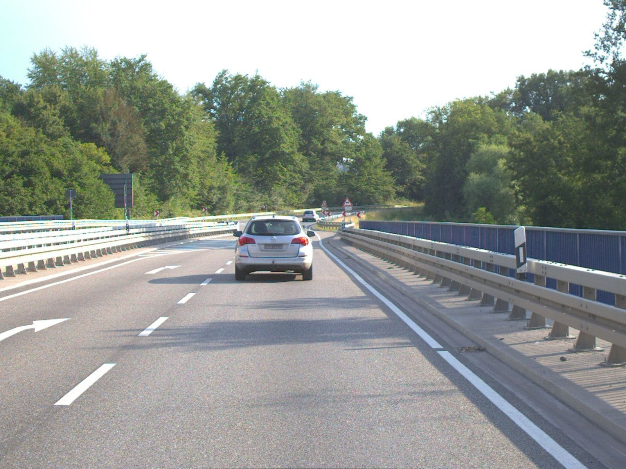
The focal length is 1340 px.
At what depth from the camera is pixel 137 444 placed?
8692mm

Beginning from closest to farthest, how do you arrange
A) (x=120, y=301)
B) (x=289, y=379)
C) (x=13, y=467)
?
1. (x=13, y=467)
2. (x=289, y=379)
3. (x=120, y=301)

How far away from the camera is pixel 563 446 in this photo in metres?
8.71

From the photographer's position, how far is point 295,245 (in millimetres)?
29202

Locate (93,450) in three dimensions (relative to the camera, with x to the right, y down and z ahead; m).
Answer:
(-1.38, 1.35, 8.42)

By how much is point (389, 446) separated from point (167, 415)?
1961 millimetres

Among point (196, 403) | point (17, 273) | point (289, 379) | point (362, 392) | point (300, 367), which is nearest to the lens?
point (196, 403)

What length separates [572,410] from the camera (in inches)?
400

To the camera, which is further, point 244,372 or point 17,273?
point 17,273

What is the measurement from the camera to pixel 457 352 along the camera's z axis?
1428 centimetres

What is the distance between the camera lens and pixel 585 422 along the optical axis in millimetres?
9714

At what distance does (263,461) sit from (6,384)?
4.06 meters

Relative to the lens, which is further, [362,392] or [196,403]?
[362,392]

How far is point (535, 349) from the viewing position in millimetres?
13644

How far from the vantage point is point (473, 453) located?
8496 millimetres

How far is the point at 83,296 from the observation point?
72.1 feet

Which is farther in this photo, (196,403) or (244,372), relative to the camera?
(244,372)

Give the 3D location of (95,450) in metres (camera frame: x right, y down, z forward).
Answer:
(-1.38, 1.36, 8.49)

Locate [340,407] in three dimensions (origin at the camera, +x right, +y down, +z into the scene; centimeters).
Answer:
(21, 134, 1046)

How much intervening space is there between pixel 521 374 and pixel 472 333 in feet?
12.2

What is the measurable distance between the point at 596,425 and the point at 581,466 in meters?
1.58

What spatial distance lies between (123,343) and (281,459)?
6942 millimetres

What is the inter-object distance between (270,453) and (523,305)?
956cm
